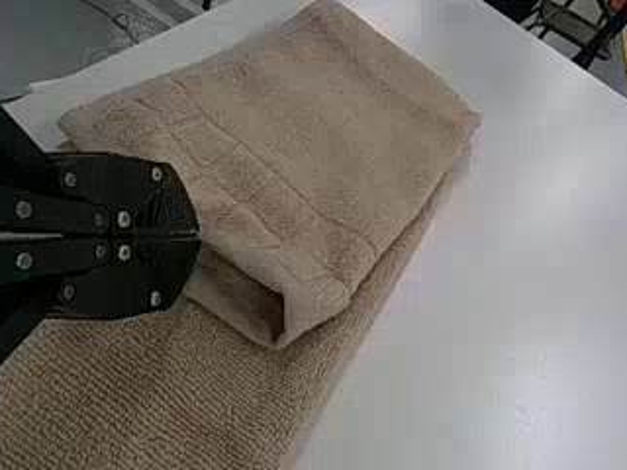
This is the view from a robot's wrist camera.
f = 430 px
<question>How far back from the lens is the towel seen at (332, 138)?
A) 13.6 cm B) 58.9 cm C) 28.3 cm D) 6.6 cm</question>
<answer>C) 28.3 cm</answer>
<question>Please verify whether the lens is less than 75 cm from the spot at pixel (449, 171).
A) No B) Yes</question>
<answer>B) Yes</answer>
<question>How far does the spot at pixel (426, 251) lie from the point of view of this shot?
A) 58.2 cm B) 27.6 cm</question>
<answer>B) 27.6 cm</answer>
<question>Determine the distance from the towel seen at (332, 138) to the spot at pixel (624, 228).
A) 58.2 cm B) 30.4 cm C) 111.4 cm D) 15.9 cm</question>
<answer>B) 30.4 cm</answer>
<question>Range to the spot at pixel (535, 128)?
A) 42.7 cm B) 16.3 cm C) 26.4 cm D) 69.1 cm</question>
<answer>A) 42.7 cm</answer>
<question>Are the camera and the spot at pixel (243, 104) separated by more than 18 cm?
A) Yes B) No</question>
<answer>A) Yes</answer>
